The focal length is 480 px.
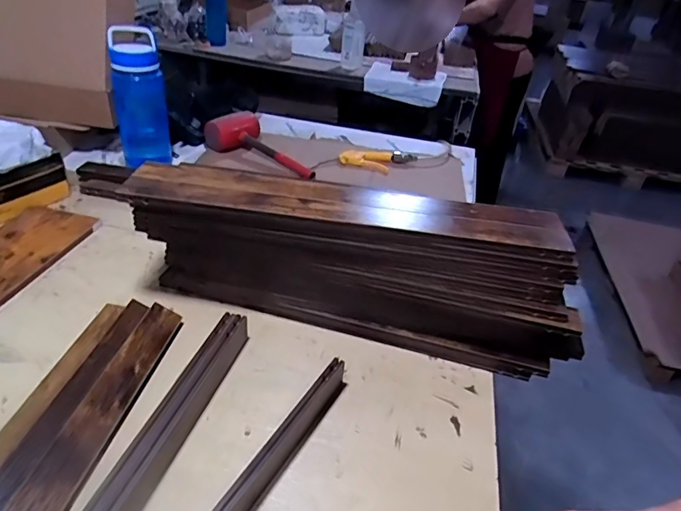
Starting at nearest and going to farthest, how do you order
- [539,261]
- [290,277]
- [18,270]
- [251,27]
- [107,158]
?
[539,261] < [290,277] < [18,270] < [107,158] < [251,27]

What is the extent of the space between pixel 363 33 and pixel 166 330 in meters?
1.709

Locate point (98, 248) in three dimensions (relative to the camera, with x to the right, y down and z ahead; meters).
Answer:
(-0.411, -0.012, 0.821)

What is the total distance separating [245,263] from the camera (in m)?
0.658

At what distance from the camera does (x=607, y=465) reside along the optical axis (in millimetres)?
1657

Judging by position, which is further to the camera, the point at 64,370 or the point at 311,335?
the point at 311,335

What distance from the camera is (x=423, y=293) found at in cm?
62.4

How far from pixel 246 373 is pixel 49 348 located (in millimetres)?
270

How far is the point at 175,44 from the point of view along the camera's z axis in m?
2.029

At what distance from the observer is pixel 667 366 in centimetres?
189.6

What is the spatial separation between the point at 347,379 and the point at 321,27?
89.15 inches

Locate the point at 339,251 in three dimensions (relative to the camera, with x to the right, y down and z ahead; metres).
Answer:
(-0.001, -0.005, 0.614)

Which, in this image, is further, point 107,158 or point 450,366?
point 107,158

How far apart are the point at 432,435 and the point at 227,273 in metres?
0.345

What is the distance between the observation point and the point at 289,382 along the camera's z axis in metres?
0.631

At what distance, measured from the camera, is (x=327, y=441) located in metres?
0.560

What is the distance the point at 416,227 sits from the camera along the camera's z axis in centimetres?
58.8

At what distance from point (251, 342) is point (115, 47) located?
28.24 inches

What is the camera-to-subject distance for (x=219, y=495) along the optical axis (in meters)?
0.507

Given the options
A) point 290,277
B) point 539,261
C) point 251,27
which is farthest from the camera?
point 251,27

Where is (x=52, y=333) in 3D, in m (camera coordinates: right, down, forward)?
(-0.396, 0.108, 0.666)

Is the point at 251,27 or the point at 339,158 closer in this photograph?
the point at 339,158

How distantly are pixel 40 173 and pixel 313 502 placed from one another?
2.472 feet
